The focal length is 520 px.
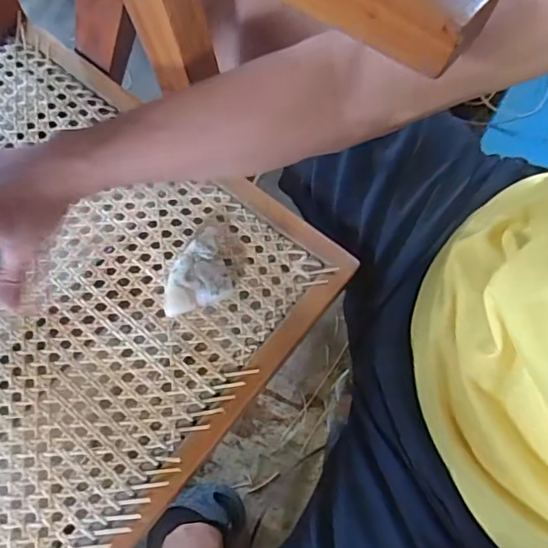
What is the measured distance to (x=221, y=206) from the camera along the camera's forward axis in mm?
501

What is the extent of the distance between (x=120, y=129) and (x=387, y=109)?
7.36 inches

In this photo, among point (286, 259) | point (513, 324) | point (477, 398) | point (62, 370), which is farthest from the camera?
point (286, 259)

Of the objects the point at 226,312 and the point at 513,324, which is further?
the point at 226,312

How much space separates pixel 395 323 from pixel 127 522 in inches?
11.56

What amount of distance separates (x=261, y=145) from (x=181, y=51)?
0.353 feet

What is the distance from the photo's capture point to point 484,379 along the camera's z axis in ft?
1.07

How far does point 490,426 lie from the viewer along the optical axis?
323 mm

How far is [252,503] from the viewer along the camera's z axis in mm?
855

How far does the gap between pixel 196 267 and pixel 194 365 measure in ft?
0.28

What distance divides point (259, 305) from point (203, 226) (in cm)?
9.3

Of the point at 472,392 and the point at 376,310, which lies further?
the point at 376,310

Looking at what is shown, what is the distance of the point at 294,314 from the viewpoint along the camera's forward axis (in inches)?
18.87

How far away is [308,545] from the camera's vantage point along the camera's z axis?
17.02 inches

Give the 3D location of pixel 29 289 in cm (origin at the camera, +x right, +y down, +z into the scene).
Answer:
(-22.4, 1.4, 44.8)

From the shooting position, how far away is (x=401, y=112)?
1.181 ft

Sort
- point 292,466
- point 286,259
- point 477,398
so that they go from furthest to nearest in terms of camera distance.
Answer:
point 292,466, point 286,259, point 477,398

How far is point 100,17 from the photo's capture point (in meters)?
0.45

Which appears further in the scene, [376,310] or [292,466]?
[292,466]

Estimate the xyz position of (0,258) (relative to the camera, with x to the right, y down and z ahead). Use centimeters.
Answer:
(-23.3, -1.3, 41.3)

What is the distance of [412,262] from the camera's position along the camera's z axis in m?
0.50

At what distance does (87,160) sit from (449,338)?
0.28 m

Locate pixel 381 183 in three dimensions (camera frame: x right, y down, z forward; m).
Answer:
(0.092, -0.080, 0.483)
